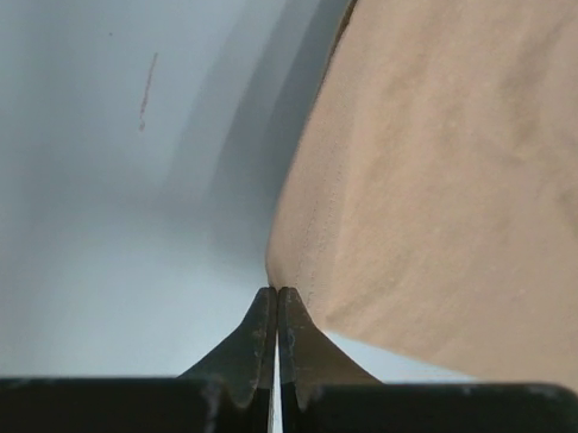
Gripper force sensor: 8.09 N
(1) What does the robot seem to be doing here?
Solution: It seems to be gripping or about to grip the edge of a piece of fabric.
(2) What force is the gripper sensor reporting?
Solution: 8.09 N
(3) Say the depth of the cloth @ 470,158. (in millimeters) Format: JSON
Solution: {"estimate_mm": 197}
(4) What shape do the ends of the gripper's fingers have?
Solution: Narrow and pointed
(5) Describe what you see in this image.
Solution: A dark gripper with its two pointed fingers together is at the edge of a tan cloth lying on a pale, smooth surface that has a small reddish-brown streak on it.
